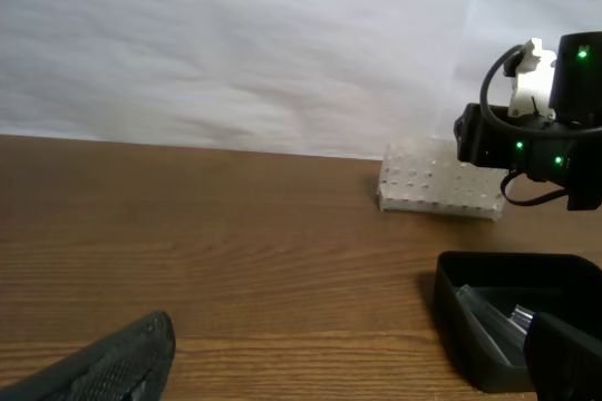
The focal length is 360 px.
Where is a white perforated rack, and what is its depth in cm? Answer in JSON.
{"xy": [433, 184], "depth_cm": 49.0}
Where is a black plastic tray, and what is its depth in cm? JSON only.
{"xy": [563, 285], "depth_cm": 39.8}
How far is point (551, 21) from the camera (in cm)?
58.0
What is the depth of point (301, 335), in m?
0.310
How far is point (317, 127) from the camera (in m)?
0.619
